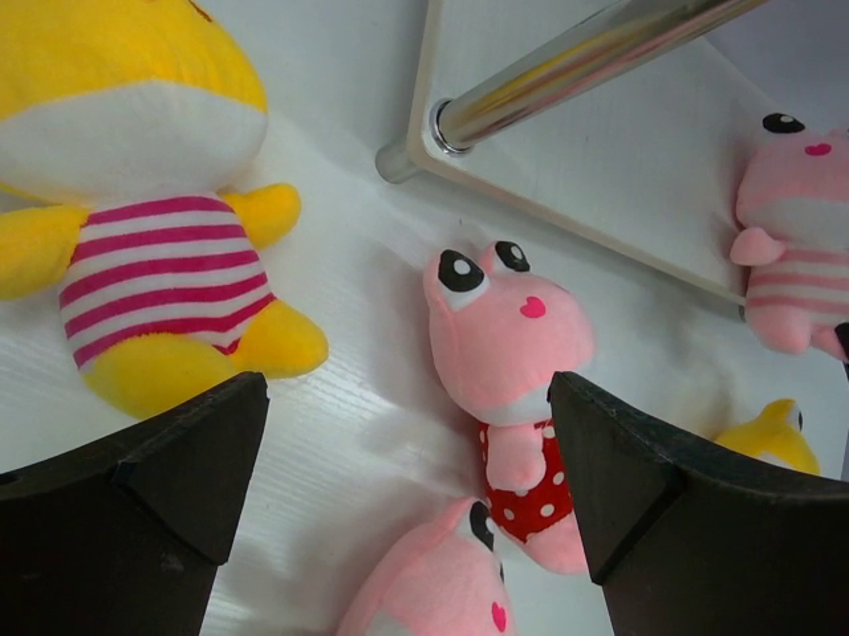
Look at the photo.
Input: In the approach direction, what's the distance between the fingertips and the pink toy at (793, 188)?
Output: 10.0 in
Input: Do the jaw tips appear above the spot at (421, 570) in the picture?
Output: Yes
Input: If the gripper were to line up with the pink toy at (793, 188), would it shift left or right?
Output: Right
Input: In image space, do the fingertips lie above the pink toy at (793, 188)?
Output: No
